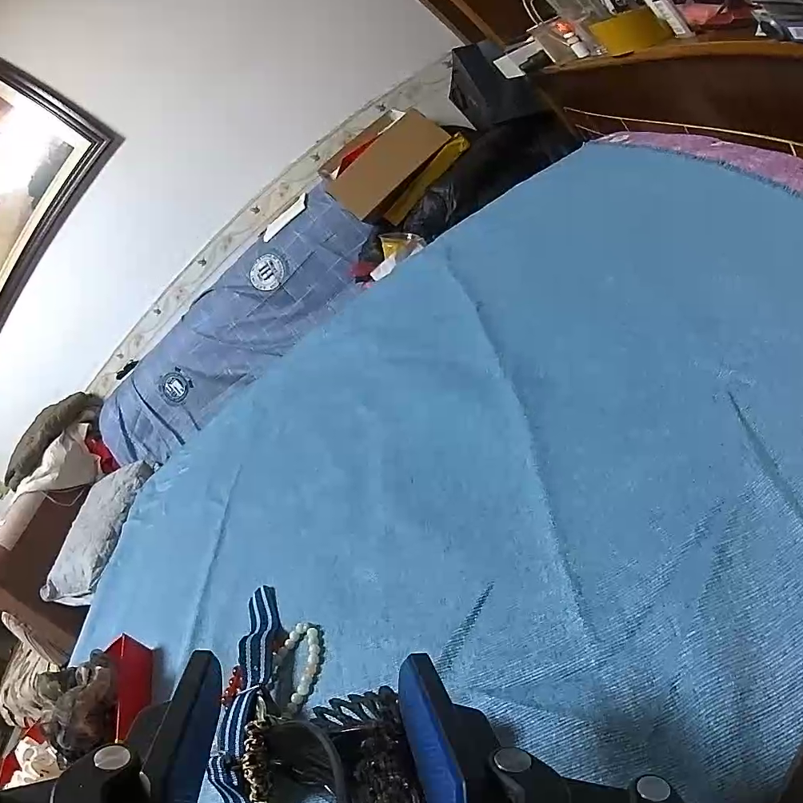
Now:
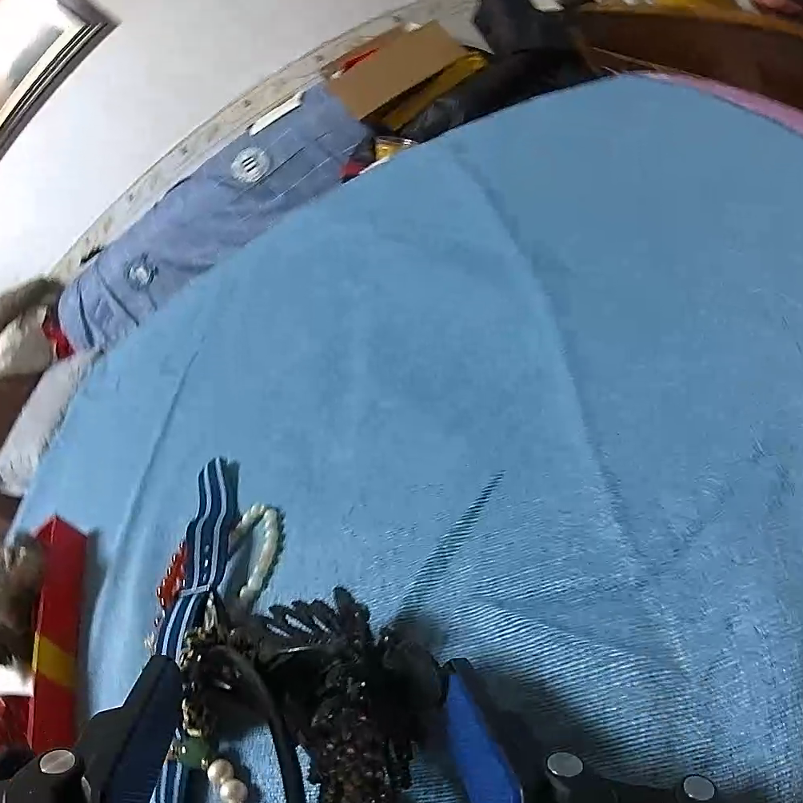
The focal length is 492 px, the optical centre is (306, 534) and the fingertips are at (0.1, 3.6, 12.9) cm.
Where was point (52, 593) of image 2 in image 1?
[125, 704]
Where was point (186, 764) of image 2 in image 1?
out of view
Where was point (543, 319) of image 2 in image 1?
[522, 435]
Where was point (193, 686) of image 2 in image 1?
[258, 766]
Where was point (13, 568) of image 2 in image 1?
[89, 683]
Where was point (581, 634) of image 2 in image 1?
[552, 710]
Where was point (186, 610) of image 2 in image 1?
[242, 704]
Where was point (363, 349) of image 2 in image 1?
[378, 474]
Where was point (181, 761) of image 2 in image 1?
out of view
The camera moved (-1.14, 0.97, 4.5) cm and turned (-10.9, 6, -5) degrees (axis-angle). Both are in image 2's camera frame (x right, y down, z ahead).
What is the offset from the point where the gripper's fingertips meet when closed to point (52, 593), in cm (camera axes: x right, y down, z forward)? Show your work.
Same point in image 1: (125, 704)
Lens distortion: too large to triangulate
Depth ≈ 28.0 cm
Right of the camera ≈ -16.1 cm
Down from the camera ≈ 3.7 cm
Offset = (right, down, depth) - fingertips = (-16.1, 3.7, 28.0) - (0.1, 3.6, 12.9) = (-16.2, 0.1, 15.1) cm
Between the fingers? no
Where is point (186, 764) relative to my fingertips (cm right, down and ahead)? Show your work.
Same point in image 1: out of view, so can't triangulate
Depth ≈ 16.5 cm
Right of the camera ≈ -4.5 cm
Down from the camera ≈ 8.5 cm
Offset = (right, down, depth) - fingertips = (-4.5, 8.5, 16.5) - (0.1, 3.6, 12.9) = (-4.6, 4.9, 3.6) cm
Between the fingers? no
